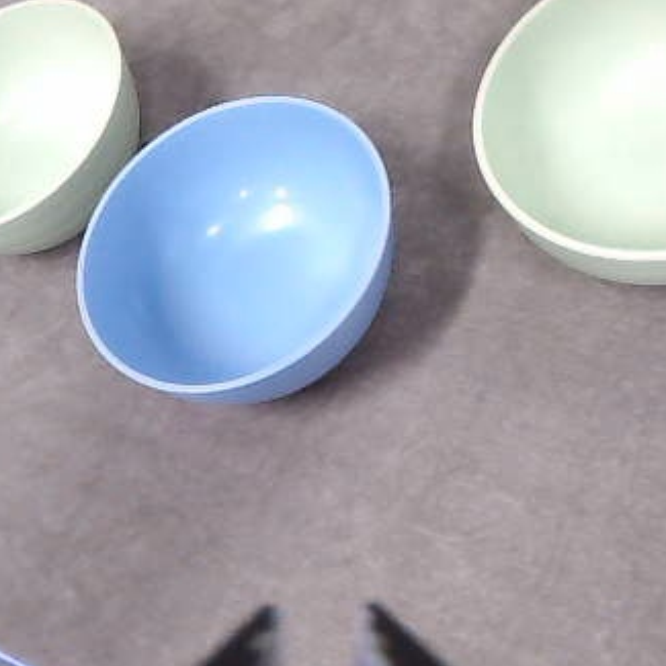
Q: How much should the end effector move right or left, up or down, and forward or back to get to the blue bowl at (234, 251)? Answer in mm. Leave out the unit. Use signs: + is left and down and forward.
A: [40, -4, 318]
